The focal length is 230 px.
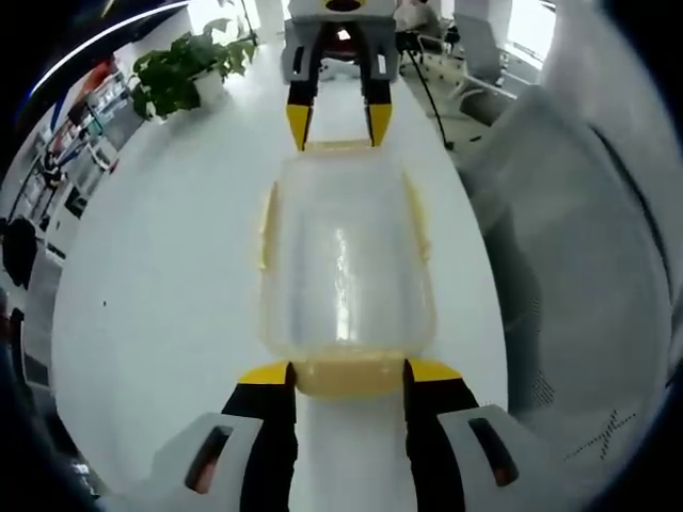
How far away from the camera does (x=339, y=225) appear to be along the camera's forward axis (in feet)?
0.72

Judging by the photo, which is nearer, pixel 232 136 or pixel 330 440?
pixel 330 440

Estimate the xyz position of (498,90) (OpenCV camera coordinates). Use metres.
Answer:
(0.636, -0.698, 0.586)

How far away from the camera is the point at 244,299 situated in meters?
0.21

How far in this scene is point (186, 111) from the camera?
49.9 cm

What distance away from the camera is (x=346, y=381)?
108mm

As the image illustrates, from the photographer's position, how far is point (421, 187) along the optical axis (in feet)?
0.85

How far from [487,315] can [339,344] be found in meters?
0.14

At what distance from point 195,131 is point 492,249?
639mm

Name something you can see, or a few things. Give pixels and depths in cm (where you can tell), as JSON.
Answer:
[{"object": "potted plant", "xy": [181, 75]}, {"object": "clear plastic container", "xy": [344, 256]}, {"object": "white table", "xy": [160, 267], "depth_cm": 23.5}]

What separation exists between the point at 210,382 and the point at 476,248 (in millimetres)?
314

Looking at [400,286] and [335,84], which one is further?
[335,84]

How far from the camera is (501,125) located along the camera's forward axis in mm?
195

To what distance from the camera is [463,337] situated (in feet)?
0.59

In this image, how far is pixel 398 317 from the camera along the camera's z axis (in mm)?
190

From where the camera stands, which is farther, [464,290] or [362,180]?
[362,180]

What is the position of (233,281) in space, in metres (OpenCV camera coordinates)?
(-0.122, 0.026, 0.220)

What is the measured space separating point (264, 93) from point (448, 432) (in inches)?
25.89
